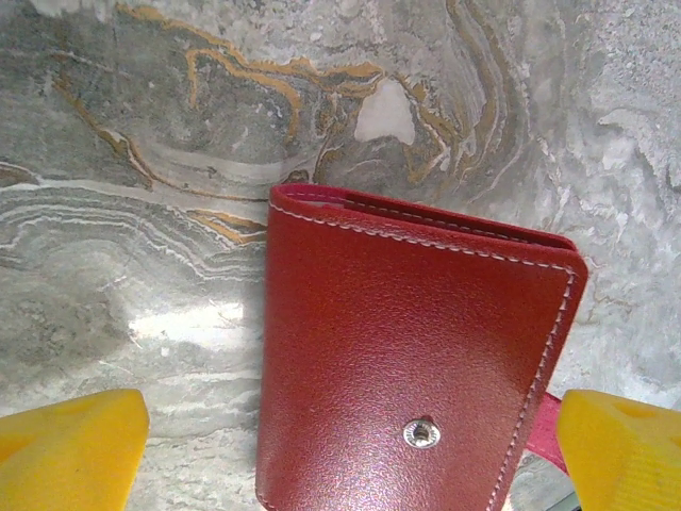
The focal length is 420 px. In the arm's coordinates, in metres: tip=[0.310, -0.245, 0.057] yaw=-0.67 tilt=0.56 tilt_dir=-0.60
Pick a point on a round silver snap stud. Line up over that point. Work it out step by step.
Round silver snap stud: pixel (421, 433)
Going straight down, the gripper lands at: (321, 377)
Gap right in the picture ≈ 0.020 m
Gap up in the picture ≈ -0.015 m
Picture right, in the arm's axes = (cos(yaw), sin(yaw)) = (cos(-0.67), sin(-0.67)) = (0.784, -0.621)
Picture up, in the arm's axes = (-sin(yaw), cos(yaw)) = (0.621, 0.784)
Move = gap right · picture right + gap up · picture up = 0.020 · (0.784, -0.621) + (-0.015) · (0.621, 0.784) = (0.006, -0.024) m
Target = tip + move = (0.310, -0.245) + (0.006, -0.024) = (0.316, -0.269) m
Distance to move = √(0.006² + (-0.024)²) = 0.025 m
Lined up already (within 0.02 m)? 0.025 ≥ 0.02, so no
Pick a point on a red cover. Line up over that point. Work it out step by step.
Red cover: pixel (410, 313)
Going straight down, the gripper lands at: (321, 377)
Gap right in the picture ≈ 0.016 m
Gap up in the picture ≈ 0.019 m
Picture right, in the arm's axes = (cos(yaw), sin(yaw)) = (cos(-0.67), sin(-0.67)) = (0.784, -0.621)
Picture up, in the arm's axes = (-sin(yaw), cos(yaw)) = (0.621, 0.784)
Move = gap right · picture right + gap up · picture up = 0.016 · (0.784, -0.621) + 0.019 · (0.621, 0.784) = (0.024, 0.005) m
Target = tip + move = (0.310, -0.245) + (0.024, 0.005) = (0.334, -0.240) m
Distance to move = √(0.024² + 0.005²) = 0.025 m
Lined up already (within 0.02 m)? 0.025 ≥ 0.02, so no
